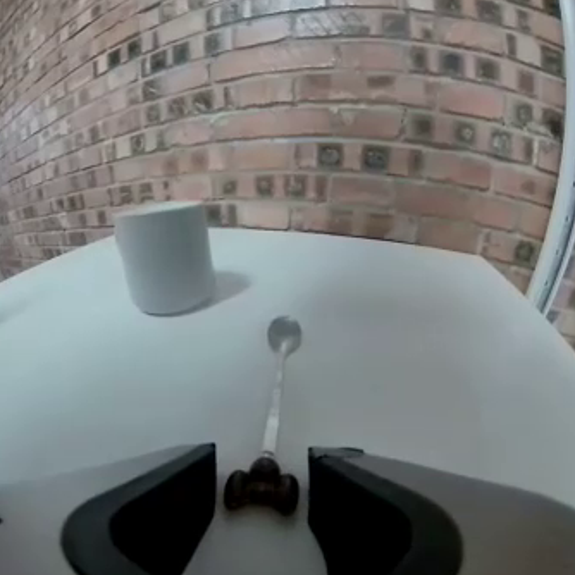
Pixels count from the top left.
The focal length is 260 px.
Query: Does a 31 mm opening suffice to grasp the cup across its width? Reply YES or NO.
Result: NO
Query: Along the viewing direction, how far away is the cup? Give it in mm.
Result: The camera sees the cup at a depth of 197 mm.
